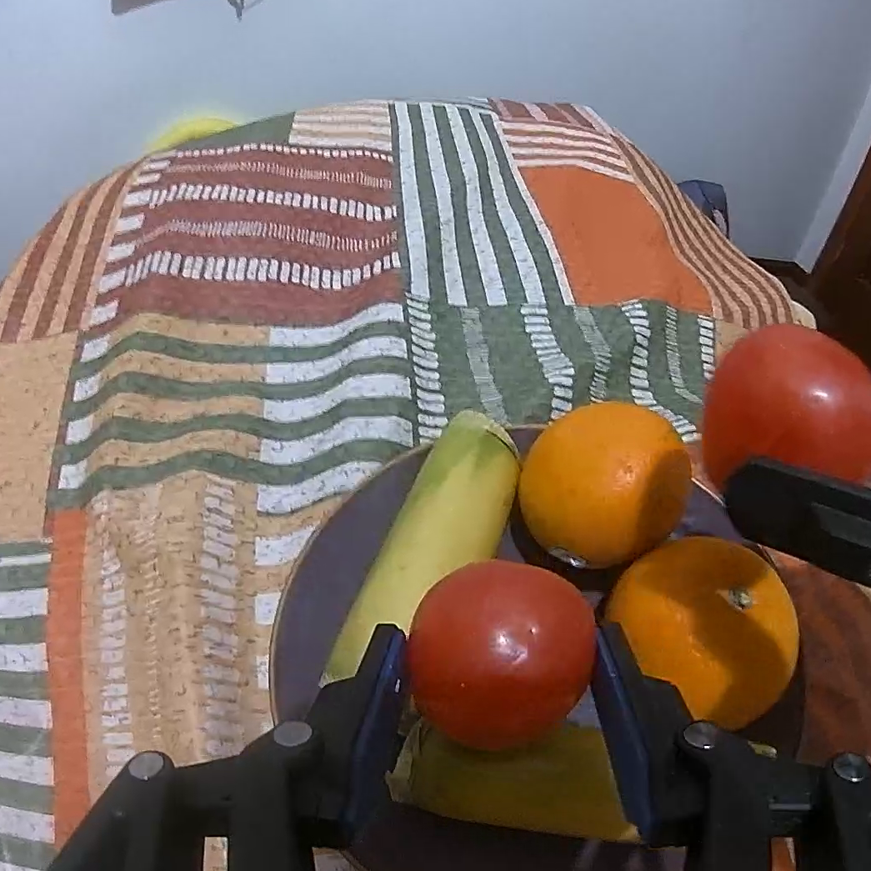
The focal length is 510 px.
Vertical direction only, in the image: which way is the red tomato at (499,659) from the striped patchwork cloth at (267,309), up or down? Down.
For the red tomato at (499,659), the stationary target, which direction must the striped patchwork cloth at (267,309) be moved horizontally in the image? Right.
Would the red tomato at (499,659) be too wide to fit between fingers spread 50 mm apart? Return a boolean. False
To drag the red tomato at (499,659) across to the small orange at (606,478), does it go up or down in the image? Up.
